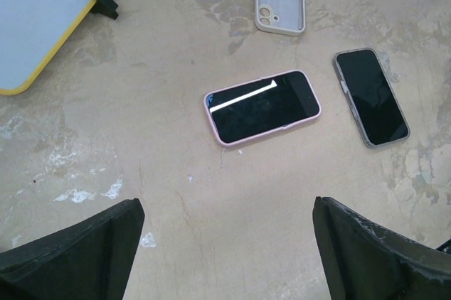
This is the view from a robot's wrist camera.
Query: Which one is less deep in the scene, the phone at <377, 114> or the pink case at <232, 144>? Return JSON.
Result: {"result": "pink case"}
